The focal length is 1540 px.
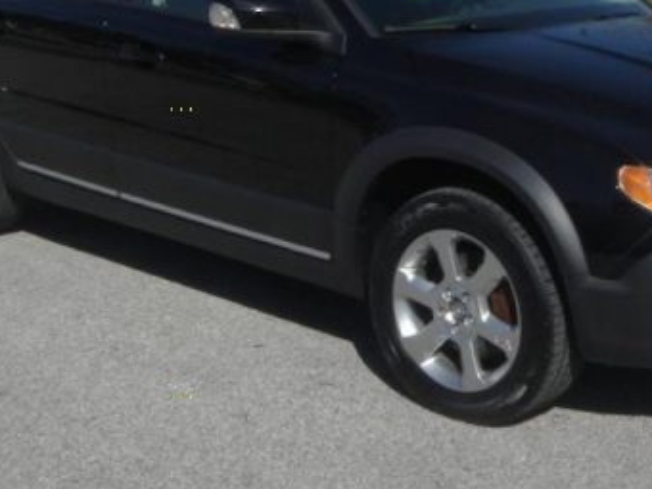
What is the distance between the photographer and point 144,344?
566 centimetres

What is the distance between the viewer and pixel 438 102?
4.83m

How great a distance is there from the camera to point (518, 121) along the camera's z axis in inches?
182

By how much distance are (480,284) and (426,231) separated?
25 centimetres

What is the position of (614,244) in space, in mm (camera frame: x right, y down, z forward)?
(827, 1, 4390)

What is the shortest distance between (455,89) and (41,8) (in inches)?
86.7

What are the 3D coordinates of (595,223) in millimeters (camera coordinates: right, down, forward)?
(777, -60, 4422)

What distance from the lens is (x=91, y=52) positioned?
603 cm

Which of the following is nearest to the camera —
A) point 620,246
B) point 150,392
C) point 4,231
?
point 620,246

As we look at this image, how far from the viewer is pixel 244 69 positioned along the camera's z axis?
538 cm

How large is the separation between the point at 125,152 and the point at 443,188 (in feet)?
5.27

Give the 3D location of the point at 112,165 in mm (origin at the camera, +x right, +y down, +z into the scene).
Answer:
(-834, -308, 6064)

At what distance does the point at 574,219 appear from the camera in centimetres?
447

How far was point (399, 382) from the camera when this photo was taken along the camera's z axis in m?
5.09

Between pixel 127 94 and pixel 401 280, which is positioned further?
pixel 127 94

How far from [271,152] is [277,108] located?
16 centimetres

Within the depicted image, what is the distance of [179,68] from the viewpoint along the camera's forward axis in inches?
221

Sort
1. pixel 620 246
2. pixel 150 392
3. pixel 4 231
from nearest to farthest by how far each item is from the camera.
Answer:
pixel 620 246 → pixel 150 392 → pixel 4 231

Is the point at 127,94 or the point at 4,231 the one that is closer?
the point at 127,94

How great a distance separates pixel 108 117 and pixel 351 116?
134 centimetres

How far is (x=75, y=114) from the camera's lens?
621 cm

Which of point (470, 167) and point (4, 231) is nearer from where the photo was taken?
point (470, 167)

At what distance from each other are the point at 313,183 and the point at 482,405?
0.99 metres
